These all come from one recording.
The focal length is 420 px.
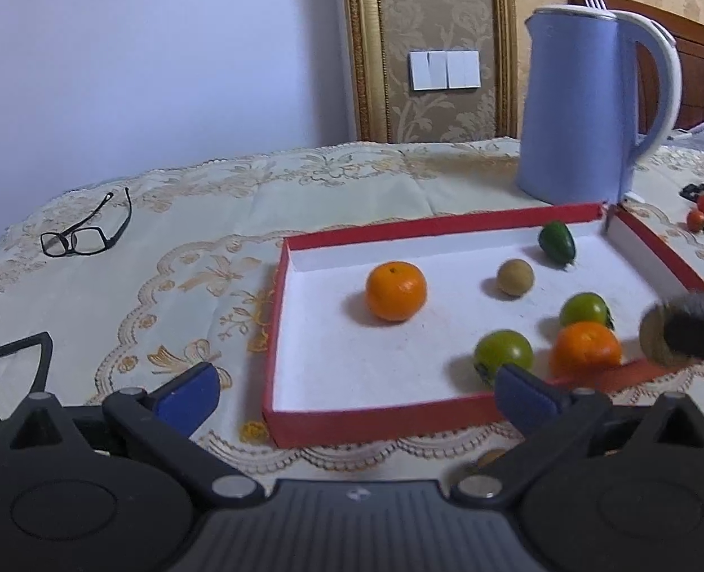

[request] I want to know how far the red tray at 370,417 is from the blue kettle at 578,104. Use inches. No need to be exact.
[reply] 15
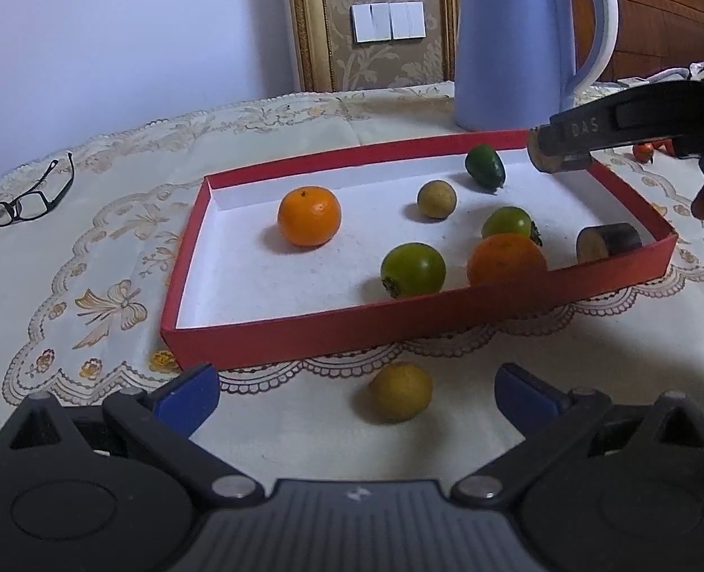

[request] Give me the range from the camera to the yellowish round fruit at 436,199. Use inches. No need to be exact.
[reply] 12
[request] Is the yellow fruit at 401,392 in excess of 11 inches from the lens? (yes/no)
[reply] no
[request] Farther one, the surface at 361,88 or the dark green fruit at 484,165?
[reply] surface at 361,88
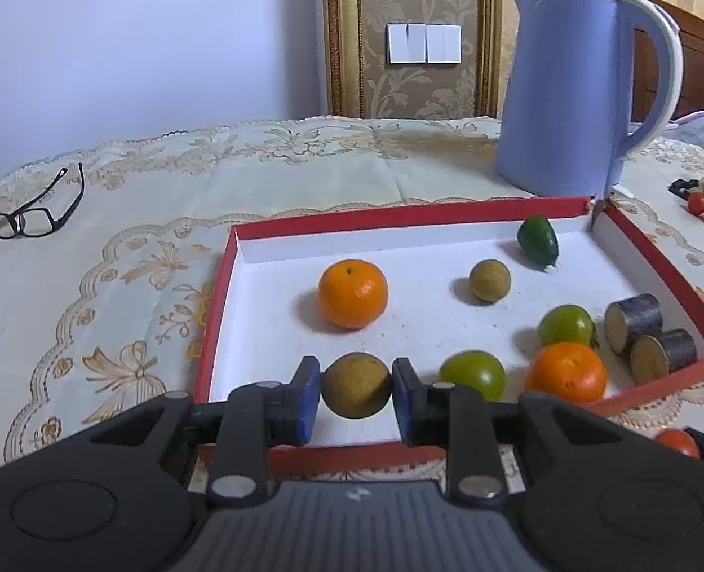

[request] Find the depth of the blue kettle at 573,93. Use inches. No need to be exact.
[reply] 13
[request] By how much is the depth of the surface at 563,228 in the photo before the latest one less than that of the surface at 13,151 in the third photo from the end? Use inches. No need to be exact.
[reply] 20
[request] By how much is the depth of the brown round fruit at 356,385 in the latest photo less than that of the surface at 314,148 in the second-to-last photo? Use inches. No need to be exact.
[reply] 13
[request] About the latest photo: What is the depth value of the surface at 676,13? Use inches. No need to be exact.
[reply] 33
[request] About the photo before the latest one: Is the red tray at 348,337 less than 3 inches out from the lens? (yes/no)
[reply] no
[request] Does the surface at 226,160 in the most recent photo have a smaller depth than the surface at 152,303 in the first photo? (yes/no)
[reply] no
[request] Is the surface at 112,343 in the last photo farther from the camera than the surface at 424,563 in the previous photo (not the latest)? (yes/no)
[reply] yes
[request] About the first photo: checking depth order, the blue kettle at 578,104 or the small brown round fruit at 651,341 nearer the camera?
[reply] small brown round fruit
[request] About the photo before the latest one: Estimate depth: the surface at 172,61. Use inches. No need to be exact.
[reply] 32
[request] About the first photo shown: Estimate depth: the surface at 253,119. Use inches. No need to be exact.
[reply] 36
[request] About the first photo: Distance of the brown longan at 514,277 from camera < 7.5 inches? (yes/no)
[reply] no
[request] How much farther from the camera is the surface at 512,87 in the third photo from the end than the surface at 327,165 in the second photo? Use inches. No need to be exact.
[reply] 21
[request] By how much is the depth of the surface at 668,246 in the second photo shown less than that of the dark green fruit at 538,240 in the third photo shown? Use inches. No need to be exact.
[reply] 3
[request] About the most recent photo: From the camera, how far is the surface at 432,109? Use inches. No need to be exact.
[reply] 35
